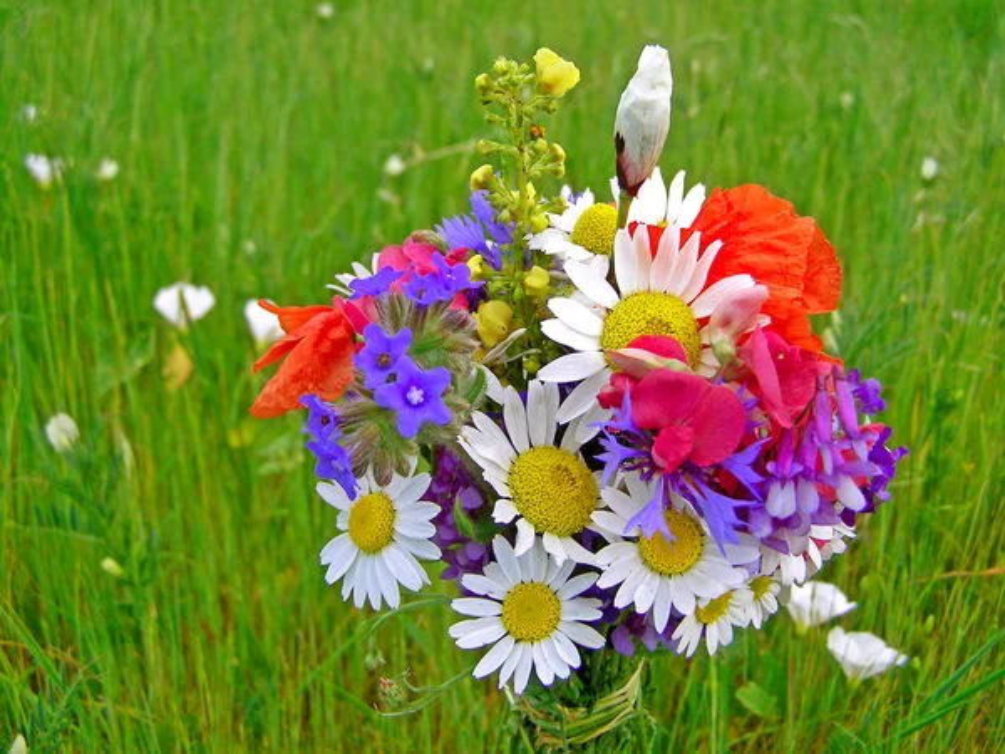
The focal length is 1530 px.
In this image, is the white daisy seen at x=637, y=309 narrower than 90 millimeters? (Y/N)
Y
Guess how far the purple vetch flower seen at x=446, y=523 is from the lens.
414 millimeters
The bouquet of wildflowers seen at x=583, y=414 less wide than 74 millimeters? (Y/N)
N
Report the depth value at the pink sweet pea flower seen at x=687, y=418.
364 millimeters
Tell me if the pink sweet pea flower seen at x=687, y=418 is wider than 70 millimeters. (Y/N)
N
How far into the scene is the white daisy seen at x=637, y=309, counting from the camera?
385 millimeters
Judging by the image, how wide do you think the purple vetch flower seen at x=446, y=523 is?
15 millimeters
